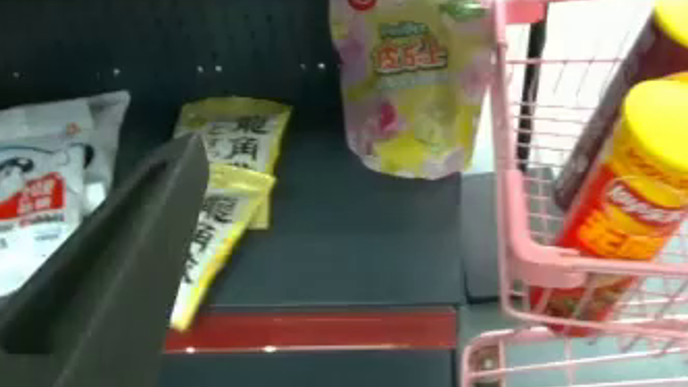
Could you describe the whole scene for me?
Several packaged goods sit on a dark shelf with a red strip along its front edge, including yellow packets with Chinese characters, a white bag on the left and a pink and yellow pouch. On the right, a pink wire basket holds canisters with yellow lids. A dark gripper part reaches in from the lower left.
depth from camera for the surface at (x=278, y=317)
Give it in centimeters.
66.5 centimeters
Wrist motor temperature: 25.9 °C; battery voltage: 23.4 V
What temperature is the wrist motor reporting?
25.9 °C
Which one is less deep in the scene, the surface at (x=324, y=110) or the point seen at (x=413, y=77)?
the point seen at (x=413, y=77)
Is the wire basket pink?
Yes, it's pink.
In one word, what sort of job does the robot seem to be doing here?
Shopping
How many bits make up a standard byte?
Eight bits
